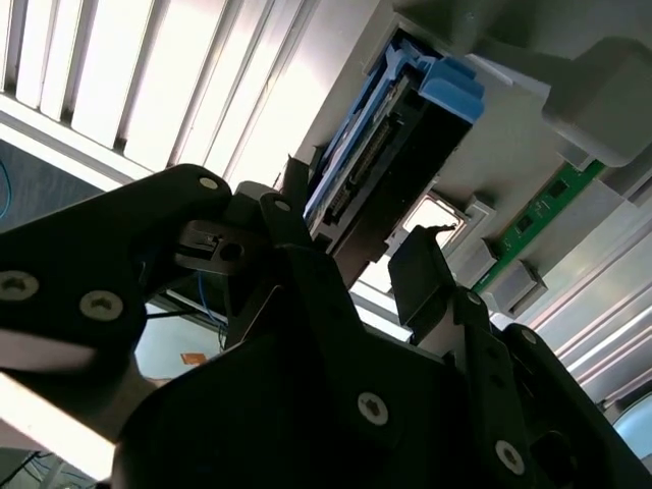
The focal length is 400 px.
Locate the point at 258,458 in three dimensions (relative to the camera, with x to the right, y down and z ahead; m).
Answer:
(-0.009, 0.031, 0.057)

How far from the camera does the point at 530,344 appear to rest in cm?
11.0

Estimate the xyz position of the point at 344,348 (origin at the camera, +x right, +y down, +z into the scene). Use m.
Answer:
(0.004, 0.019, 0.073)

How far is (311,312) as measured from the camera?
0.077 meters

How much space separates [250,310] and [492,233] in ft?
0.769

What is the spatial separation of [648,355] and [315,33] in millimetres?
376

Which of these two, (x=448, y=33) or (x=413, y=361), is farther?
(x=448, y=33)

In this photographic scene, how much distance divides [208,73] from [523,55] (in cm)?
18.7

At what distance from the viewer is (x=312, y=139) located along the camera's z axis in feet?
0.887

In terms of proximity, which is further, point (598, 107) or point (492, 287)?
point (492, 287)

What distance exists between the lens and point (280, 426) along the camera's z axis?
0.063 metres

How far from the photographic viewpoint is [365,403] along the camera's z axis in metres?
0.064

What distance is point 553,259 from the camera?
296 millimetres

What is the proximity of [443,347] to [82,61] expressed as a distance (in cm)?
28.9

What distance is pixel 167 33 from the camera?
9.81 inches

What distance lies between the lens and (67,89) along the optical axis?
0.275 m
